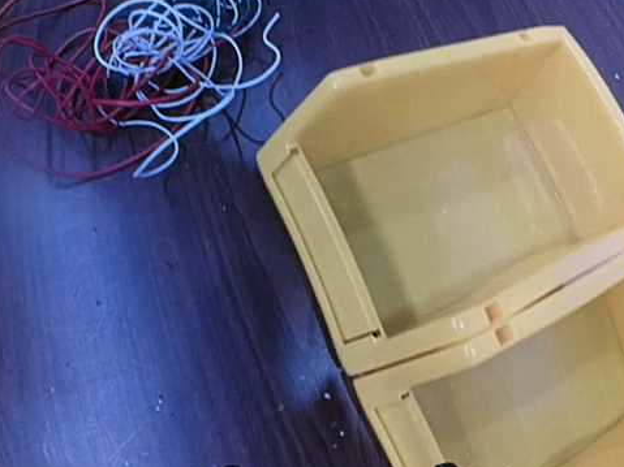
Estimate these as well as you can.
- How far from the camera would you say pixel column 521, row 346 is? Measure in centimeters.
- 22.7 cm
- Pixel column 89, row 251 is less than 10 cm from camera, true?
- no
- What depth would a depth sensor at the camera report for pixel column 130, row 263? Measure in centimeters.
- 23.6 cm
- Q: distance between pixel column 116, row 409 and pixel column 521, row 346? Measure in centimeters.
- 23.1 cm
